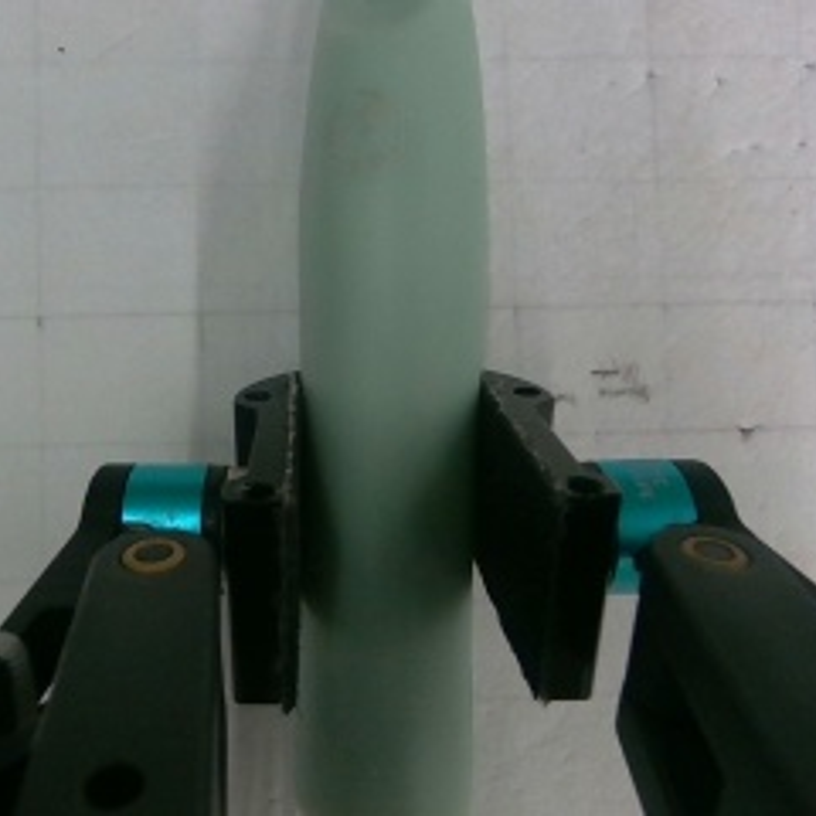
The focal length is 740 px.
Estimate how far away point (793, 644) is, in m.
0.055
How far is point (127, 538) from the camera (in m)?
0.068
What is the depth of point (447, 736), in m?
0.084
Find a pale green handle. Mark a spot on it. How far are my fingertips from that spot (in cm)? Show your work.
Where the fingertips would meet: at (367, 464), depth ≈ 11.2 cm
Pale green handle: at (392, 209), depth ≈ 8.1 cm
Ahead = object depth - fingertip depth = 8.1 - 11.2 = -3.1 cm
Right of the fingertips ≈ 0.0 cm
Down from the fingertips ≈ -3.0 cm
Distance = √(ahead² + right² + down²) = √((-3.1)² + 0.0² + (-3.0)²) = 4.3 cm
